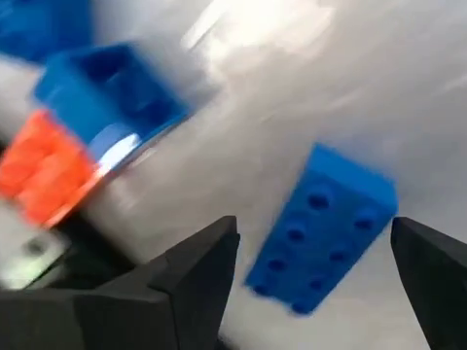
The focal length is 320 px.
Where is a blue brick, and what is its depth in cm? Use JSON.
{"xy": [340, 209], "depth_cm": 10.3}
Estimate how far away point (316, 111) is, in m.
0.107
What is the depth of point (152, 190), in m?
0.144
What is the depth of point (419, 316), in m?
0.087
